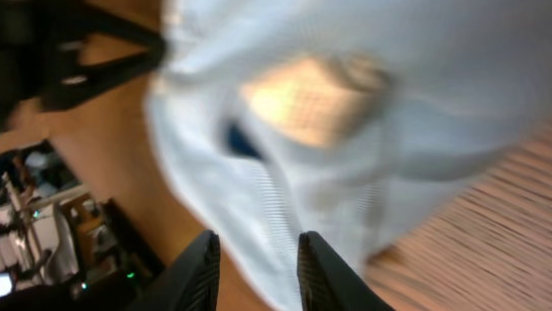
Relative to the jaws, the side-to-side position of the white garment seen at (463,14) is 7 cm right.
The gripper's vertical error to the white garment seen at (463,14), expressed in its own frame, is 6 cm up.
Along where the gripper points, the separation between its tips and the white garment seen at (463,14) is 4 cm.
